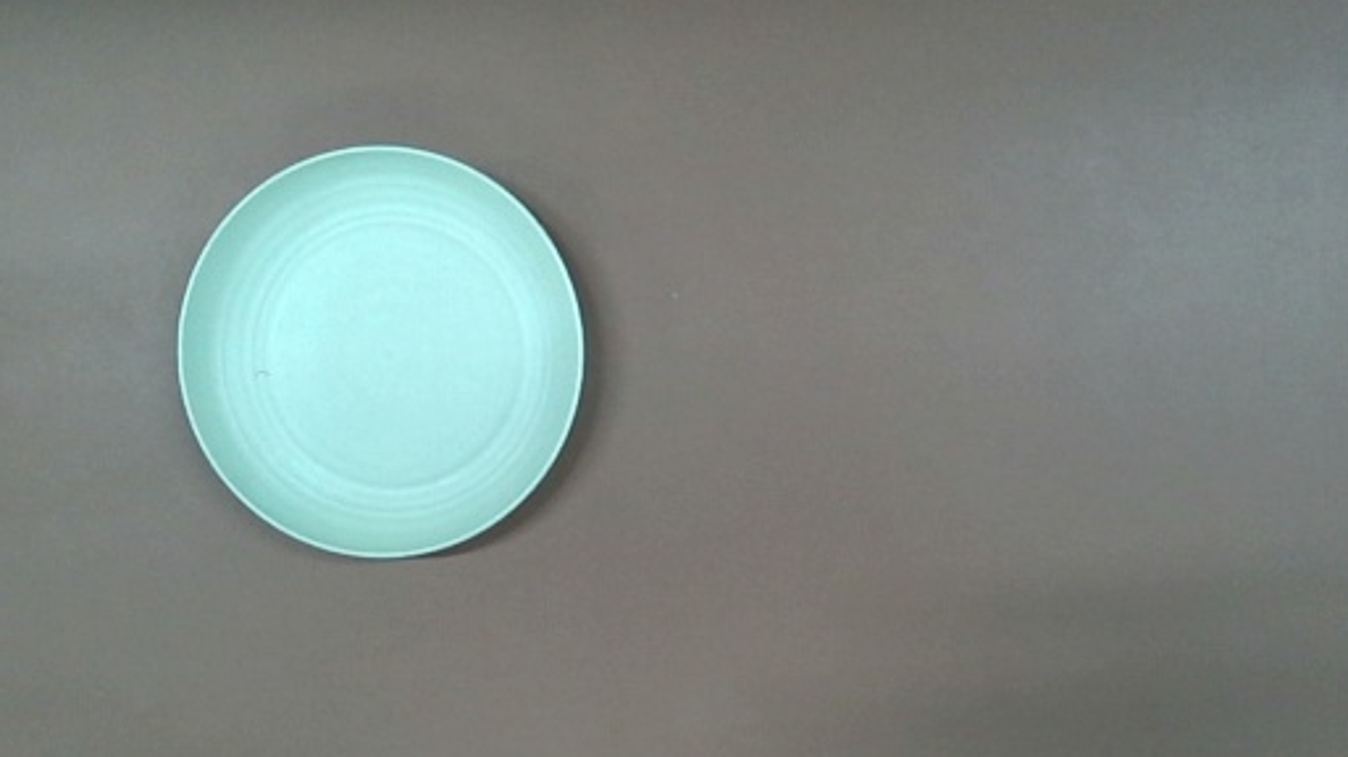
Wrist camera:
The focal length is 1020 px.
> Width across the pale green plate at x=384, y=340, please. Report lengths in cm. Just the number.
22.5
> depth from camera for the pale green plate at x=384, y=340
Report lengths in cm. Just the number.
57.7
